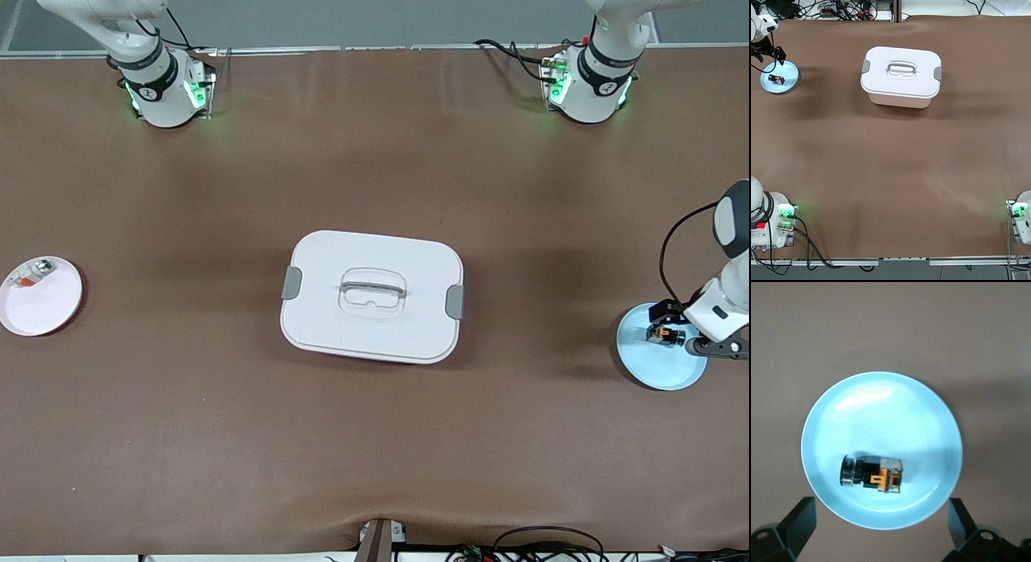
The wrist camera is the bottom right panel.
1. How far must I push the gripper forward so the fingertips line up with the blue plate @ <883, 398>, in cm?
That'd be 10.3 centimetres.
